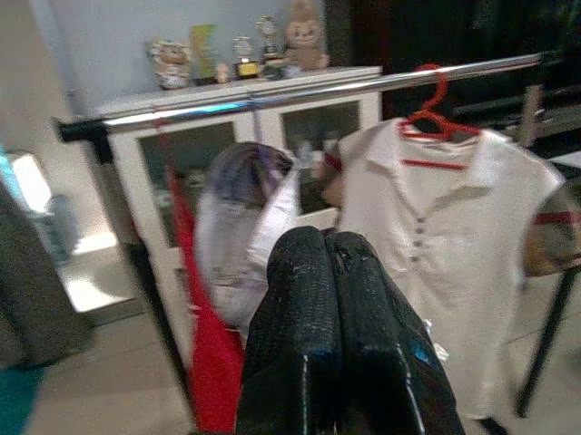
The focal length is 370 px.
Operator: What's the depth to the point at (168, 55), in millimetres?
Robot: ~1018 mm
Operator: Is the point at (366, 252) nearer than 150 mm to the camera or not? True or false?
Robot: true
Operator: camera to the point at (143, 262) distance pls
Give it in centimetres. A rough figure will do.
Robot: ~53 cm
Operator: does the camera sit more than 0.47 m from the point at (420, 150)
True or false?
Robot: true
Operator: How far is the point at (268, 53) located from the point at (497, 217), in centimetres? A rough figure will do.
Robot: ~89 cm
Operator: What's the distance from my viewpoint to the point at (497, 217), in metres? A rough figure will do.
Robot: ~0.58 m
